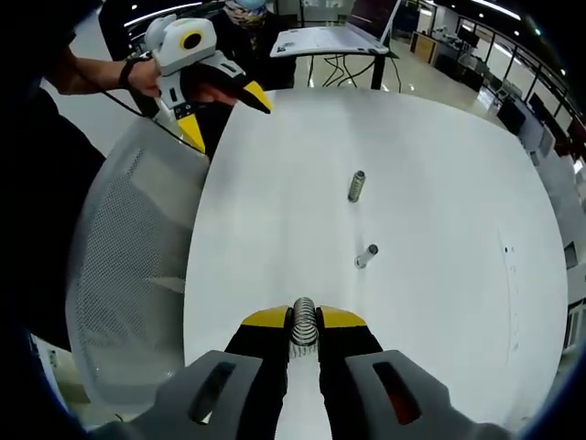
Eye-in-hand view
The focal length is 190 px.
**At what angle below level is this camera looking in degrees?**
64

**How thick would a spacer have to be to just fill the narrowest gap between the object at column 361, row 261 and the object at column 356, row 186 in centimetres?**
8.3

